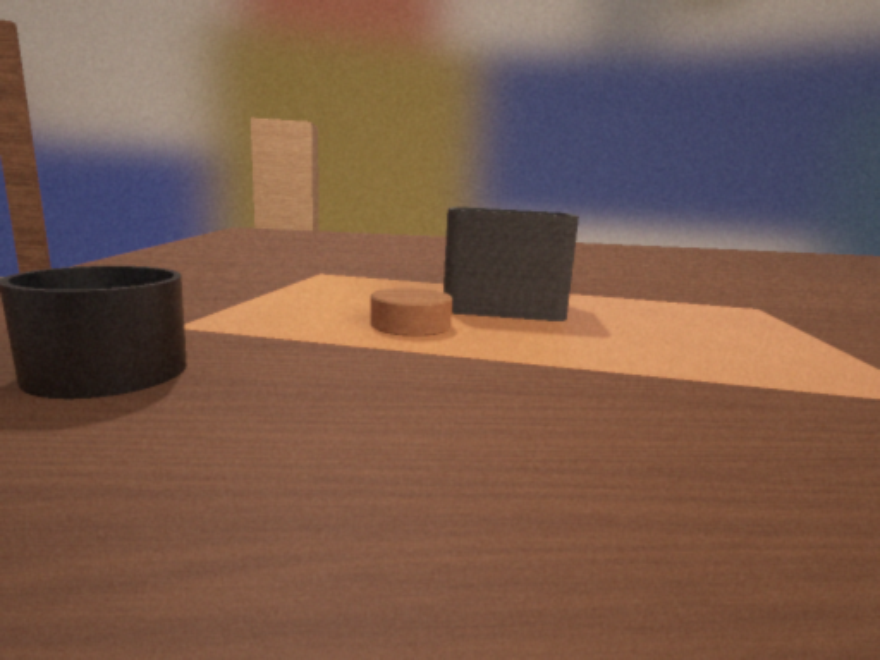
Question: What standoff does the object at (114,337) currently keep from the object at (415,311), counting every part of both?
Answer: 114 mm.

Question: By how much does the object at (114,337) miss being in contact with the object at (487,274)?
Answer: 189 mm.

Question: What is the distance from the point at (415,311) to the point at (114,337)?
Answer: 161 mm.

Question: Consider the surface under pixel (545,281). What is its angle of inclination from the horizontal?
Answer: 90 degrees.

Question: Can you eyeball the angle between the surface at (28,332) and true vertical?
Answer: 1 degree.

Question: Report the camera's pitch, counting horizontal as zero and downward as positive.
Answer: 15 degrees.

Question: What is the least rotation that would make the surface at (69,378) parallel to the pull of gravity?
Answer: 1 degree.

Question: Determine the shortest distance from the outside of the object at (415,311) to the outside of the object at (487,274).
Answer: 23 mm.

